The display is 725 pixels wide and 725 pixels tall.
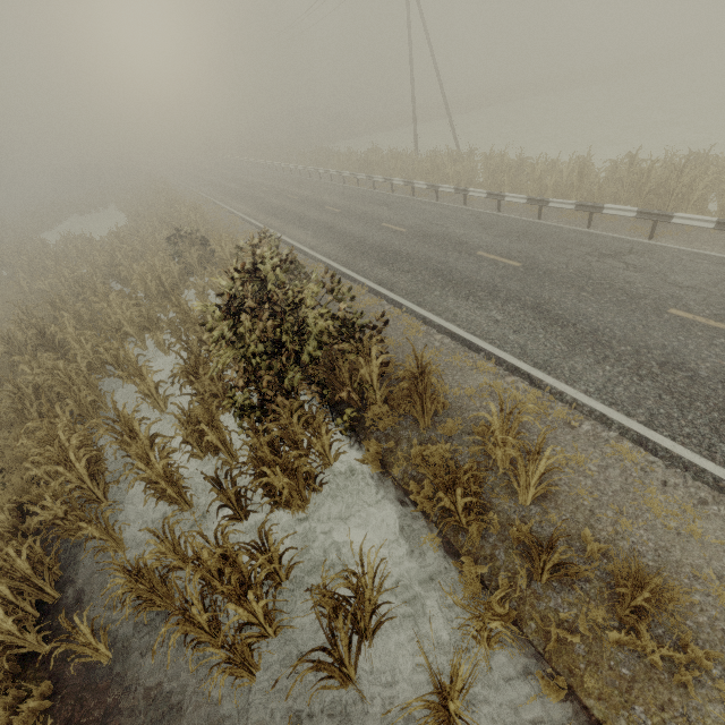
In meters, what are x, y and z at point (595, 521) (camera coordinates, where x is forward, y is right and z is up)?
(5.35, 3.43, -2.35)

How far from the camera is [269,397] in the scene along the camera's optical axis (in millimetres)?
7309

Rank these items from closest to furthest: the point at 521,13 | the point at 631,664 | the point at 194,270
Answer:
the point at 631,664 → the point at 194,270 → the point at 521,13

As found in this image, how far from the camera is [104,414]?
33.1 feet

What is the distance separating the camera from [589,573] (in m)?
4.46

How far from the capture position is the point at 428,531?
5.95 meters

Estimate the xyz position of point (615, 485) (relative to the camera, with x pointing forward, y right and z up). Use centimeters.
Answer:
(571, 399, -194)

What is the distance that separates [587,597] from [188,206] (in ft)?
80.6

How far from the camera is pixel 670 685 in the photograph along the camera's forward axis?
155 inches

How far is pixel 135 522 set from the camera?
7.16 metres

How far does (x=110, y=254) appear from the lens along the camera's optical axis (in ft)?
56.5

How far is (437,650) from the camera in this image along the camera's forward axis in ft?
15.8

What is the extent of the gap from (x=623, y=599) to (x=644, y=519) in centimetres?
173

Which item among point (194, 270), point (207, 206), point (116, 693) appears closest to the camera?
point (116, 693)

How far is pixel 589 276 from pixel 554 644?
9.01 meters

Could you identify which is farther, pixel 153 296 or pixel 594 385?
pixel 153 296

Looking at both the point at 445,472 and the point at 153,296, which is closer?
the point at 445,472

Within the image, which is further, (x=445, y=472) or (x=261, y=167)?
(x=261, y=167)

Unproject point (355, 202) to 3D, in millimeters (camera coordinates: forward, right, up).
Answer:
(20750, -421, 9175)
